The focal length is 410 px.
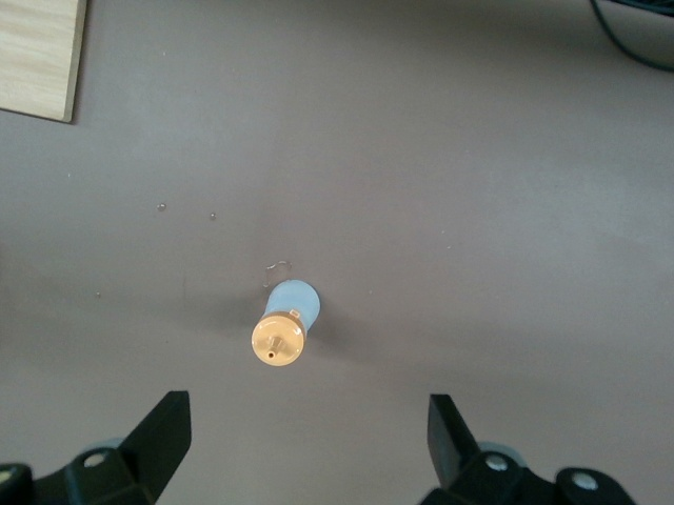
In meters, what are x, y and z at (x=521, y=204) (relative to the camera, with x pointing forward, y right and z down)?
(0.554, 0.248, -0.068)

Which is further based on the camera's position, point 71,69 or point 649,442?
point 649,442

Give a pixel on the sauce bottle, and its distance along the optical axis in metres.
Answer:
[282, 331], 0.405 metres

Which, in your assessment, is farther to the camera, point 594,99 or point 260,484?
point 260,484

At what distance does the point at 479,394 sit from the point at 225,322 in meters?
0.38

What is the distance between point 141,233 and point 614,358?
690mm

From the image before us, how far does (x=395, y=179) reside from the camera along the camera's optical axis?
0.55 meters

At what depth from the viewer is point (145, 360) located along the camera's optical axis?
57.6 cm

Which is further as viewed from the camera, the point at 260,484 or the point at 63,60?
the point at 260,484

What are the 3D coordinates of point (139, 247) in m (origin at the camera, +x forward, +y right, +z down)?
(0.557, -0.275, -0.009)

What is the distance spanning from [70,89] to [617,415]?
2.887 ft

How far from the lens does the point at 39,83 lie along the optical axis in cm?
51.5

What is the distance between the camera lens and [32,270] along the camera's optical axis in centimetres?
56.0

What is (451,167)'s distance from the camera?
0.55 m

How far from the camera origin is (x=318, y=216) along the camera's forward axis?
0.55 metres

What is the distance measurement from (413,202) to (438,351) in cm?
21.4

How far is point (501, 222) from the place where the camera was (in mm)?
556

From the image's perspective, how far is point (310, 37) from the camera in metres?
0.53
